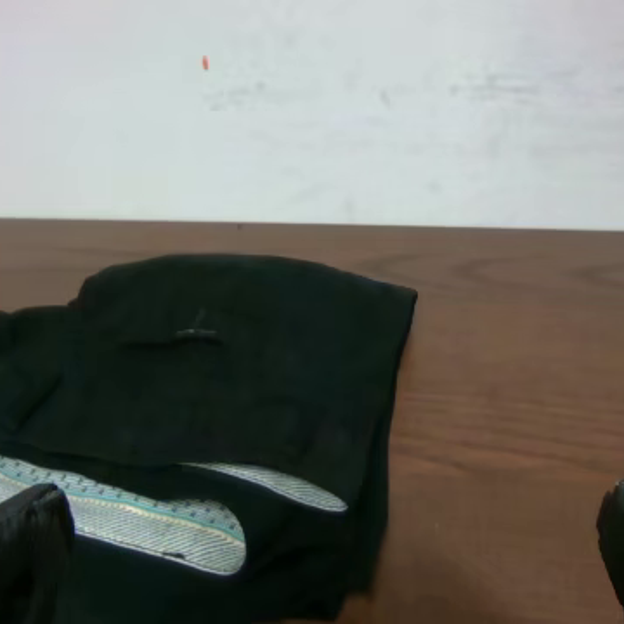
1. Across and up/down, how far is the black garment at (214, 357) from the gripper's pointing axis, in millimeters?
Go 74 millimeters to the left and 99 millimeters down.
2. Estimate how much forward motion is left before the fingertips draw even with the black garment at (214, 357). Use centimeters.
About 21.7 centimeters along the axis.
